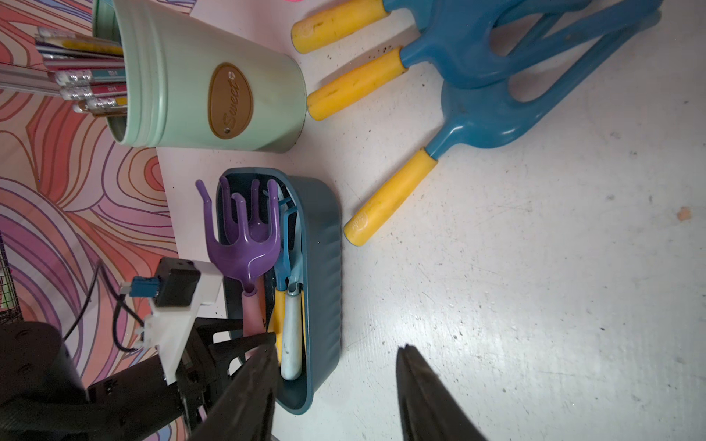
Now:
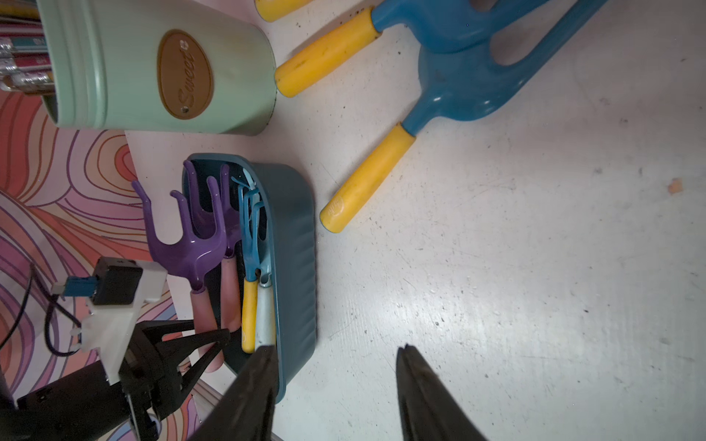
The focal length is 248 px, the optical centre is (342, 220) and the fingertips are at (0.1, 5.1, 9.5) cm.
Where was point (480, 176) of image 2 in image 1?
[498, 198]
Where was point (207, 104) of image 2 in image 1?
[245, 126]
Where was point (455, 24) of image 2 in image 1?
[476, 64]
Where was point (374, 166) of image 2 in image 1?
[398, 185]
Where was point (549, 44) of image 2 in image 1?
[562, 86]
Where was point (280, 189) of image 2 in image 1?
[315, 201]
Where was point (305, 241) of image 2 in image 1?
[332, 250]
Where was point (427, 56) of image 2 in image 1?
[450, 90]
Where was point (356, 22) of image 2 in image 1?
[386, 58]
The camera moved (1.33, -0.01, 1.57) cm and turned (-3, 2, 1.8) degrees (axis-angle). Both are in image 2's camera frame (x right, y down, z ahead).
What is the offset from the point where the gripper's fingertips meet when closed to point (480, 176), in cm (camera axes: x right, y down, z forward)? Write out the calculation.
Match in image 1: (498, 198)
Lens distortion: small
With the camera's turn undone = (498, 198) rotated by (3, -2, -1.8) degrees = (486, 181)
Disparity in x = 486 - 480 = 6 px, too small to triangulate
Estimated depth ≈ 15.9 cm
Right of the camera ≈ 8.9 cm
Down from the camera ≈ -2.6 cm
Offset = (right, down, depth) - fingertips = (8.9, -2.6, 15.9) - (0.1, 5.1, 9.5) = (8.8, -7.7, 6.4) cm
Between the fingers? no
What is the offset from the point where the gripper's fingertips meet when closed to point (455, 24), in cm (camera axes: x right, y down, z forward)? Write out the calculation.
Match in image 1: (476, 64)
Lens distortion: small
With the camera's turn undone = (476, 64) rotated by (3, -2, -1.8) degrees = (464, 44)
Disparity in y = 44 - 24 = 20 px
Pixels from centre = 44 - 220 = -176 px
Depth = (focal length · move down - pixels from centre · move ahead) / disparity = (248 · (-0.01) - (-176) · 1.57) / 20 = (-2.48 - (-276.32)) / 20 = 273.84 / 20 = 13.7 cm
Right of the camera ≈ 6.3 cm
Down from the camera ≈ -10.1 cm
Offset = (right, down, depth) - fingertips = (6.3, -10.1, 13.7) - (0.1, 5.1, 9.5) = (6.2, -15.2, 4.2) cm
Between the fingers? no
